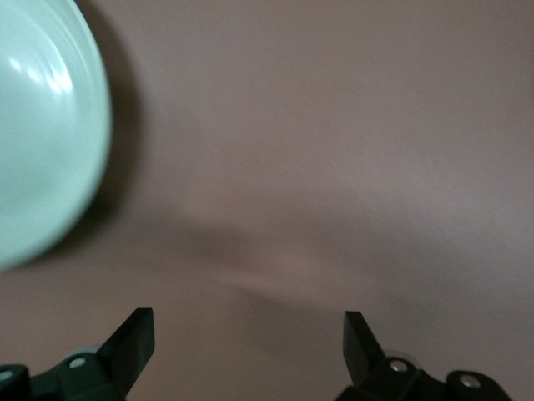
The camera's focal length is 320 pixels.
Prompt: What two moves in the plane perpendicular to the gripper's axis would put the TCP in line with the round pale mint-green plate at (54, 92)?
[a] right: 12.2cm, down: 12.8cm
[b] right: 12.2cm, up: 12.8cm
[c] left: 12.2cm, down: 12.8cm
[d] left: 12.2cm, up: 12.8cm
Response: [d] left: 12.2cm, up: 12.8cm

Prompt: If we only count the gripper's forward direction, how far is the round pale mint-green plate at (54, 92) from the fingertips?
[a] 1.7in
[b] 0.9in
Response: [a] 1.7in

